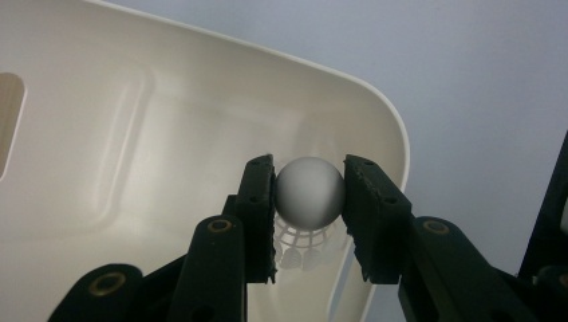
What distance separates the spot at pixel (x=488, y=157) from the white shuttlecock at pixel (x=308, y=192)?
23.6 centimeters
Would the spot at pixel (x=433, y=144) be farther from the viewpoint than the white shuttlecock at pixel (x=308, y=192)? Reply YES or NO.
YES
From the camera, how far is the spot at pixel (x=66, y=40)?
21.2 centimeters
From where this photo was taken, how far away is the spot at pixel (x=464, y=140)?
25.8 centimeters
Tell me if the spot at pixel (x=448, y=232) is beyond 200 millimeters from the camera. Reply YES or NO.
NO
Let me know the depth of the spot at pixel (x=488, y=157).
25.6 centimeters
